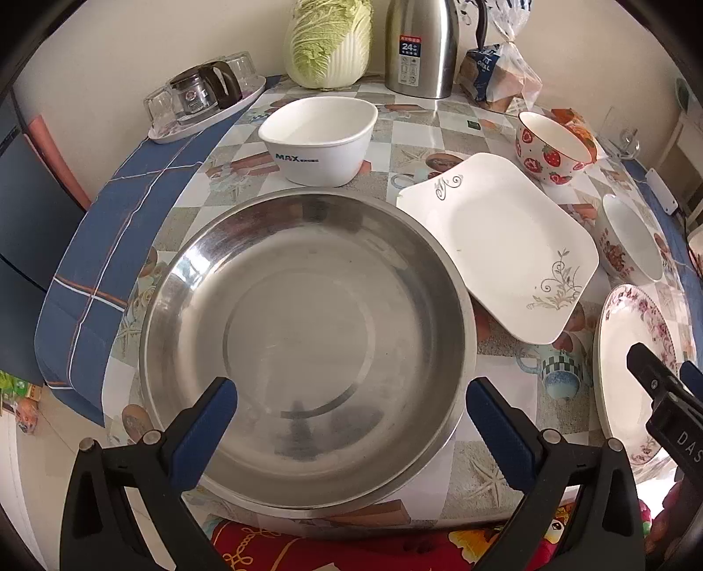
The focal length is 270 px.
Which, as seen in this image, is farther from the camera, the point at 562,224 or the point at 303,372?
the point at 562,224

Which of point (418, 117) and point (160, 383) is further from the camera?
point (418, 117)

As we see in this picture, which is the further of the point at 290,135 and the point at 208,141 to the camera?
the point at 208,141

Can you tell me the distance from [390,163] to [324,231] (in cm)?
12.3

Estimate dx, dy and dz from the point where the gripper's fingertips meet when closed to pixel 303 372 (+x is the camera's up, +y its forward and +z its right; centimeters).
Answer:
(-1.4, 4.9, -3.2)

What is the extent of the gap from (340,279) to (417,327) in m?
0.069

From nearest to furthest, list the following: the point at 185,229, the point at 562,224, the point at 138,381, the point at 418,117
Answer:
1. the point at 138,381
2. the point at 562,224
3. the point at 185,229
4. the point at 418,117

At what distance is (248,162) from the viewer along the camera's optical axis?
285 millimetres

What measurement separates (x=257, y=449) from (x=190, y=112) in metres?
0.525

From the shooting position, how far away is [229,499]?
115 mm

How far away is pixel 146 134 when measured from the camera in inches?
15.77

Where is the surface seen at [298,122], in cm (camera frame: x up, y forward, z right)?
(20.3, 25.3, -5.8)

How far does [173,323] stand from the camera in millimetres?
182

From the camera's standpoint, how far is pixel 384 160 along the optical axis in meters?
0.272

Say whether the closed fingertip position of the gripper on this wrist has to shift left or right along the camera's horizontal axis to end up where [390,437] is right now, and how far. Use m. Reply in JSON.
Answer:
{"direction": "right", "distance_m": 0.026}

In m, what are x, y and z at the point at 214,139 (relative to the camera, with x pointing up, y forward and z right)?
(0.255, 0.326, -0.213)

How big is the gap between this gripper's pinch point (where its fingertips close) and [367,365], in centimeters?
5.1

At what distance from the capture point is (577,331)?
17.7cm

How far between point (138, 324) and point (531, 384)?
346 mm

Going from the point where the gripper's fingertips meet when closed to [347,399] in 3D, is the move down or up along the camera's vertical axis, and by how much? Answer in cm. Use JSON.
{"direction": "down", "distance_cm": 3.0}

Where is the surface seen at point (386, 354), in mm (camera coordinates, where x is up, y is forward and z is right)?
(-36, 182, 25)

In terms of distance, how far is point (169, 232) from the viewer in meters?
0.245

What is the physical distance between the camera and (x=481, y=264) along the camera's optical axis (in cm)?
20.3

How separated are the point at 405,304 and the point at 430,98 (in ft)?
1.323

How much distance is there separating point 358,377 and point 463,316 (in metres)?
0.079

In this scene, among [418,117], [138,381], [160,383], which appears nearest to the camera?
[160,383]

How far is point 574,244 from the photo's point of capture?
19.1cm
